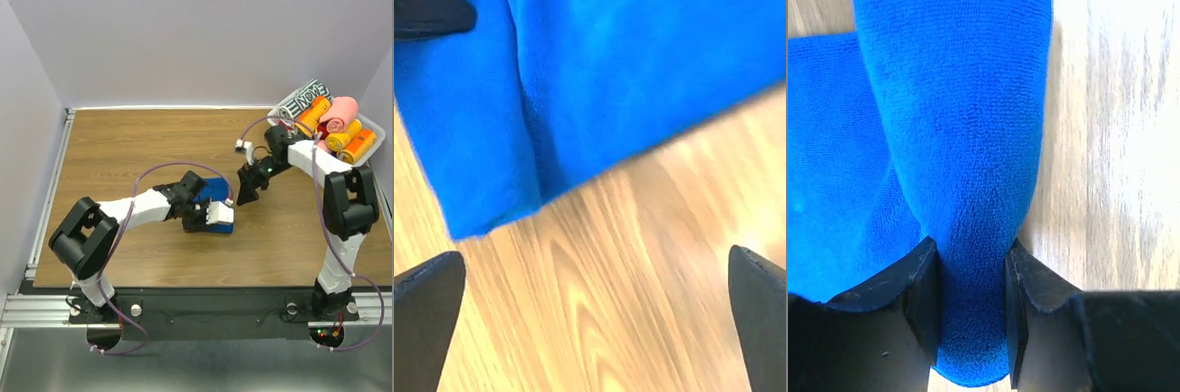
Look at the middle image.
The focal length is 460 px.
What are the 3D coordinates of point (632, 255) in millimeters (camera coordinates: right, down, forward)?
(20, 29, 220)

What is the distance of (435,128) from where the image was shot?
21.4 centimetres

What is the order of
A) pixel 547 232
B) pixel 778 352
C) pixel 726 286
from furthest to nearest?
pixel 547 232
pixel 726 286
pixel 778 352

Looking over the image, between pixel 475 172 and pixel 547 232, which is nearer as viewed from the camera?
pixel 475 172

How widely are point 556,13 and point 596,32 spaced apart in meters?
0.024

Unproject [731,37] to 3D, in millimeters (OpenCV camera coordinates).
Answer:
(55, -61, 174)

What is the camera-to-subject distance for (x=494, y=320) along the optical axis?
0.283m

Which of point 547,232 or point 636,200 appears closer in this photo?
point 636,200

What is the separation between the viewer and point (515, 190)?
0.217m

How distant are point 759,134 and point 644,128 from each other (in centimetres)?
5.0

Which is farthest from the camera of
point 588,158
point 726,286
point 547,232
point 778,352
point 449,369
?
point 449,369

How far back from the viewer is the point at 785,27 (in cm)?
16.3

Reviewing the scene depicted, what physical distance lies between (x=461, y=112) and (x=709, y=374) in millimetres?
165

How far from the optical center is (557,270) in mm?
248

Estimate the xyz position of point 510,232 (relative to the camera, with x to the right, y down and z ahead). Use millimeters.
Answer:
(-45, 21, 263)

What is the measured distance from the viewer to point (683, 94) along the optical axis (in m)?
0.189

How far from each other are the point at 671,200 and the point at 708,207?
0.68 inches

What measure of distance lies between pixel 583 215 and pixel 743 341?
117mm

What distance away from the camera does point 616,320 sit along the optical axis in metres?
0.231

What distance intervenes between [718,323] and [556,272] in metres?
0.090

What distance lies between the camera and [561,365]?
25.7 cm

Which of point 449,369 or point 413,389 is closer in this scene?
point 413,389

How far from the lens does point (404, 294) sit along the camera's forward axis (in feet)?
0.355
